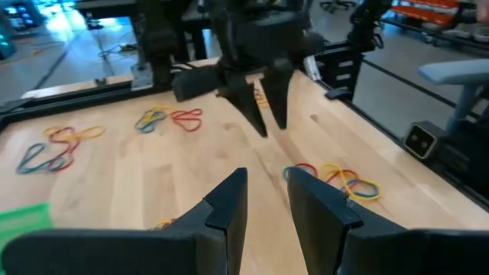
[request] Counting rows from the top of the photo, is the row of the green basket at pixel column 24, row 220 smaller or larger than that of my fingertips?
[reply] larger
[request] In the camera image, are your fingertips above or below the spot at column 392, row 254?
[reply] above
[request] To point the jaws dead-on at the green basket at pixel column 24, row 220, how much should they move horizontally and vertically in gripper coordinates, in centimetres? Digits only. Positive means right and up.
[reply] [-27.8, -13.6]
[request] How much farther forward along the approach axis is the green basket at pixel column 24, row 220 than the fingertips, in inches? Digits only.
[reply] 5.8
